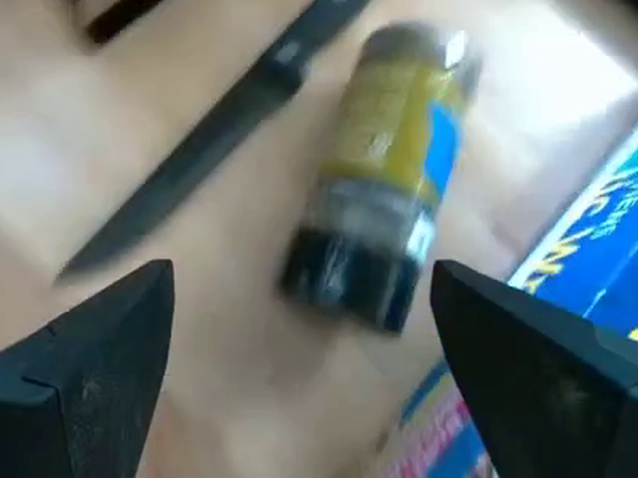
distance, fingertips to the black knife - 0.11 meters.
